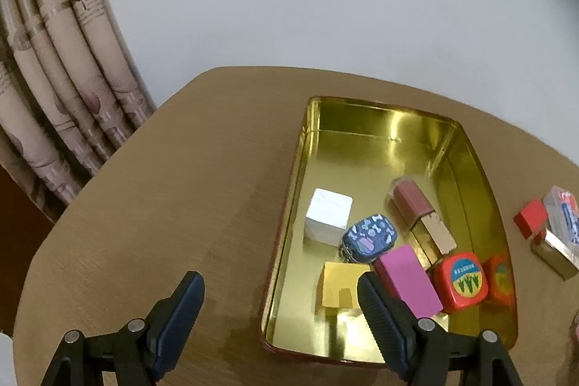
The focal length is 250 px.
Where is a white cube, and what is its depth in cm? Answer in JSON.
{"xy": [329, 215], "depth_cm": 17.4}
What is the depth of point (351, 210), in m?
0.219
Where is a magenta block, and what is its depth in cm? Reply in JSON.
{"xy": [408, 286], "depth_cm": 15.3}
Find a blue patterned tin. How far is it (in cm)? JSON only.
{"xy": [369, 238], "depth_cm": 16.9}
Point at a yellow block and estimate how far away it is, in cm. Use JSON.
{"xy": [340, 290], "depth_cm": 14.1}
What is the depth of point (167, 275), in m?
0.201
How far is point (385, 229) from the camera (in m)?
0.173
